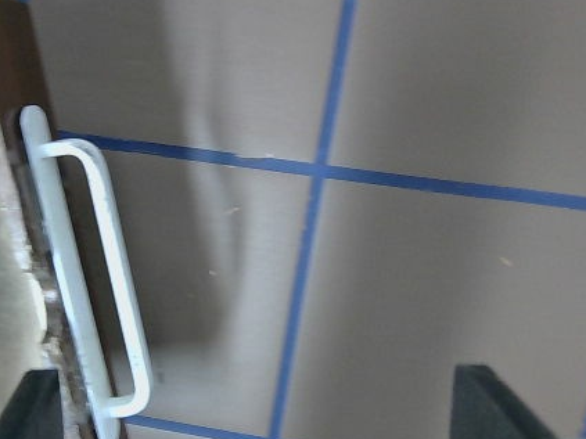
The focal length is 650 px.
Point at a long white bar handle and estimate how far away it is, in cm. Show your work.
Location: (107, 407)
Edge pixels: (62, 140), (126, 416)
Size in the image = √((126 − 62)² + (416 − 140)²) = 283 px
Actual size ≈ 15.9 cm
Distance = focal length × actual size / size in the image = 650 × 15.9 / 283 = 36.5 cm
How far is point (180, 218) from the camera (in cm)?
51.2
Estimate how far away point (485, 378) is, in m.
0.133
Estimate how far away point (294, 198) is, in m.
0.491
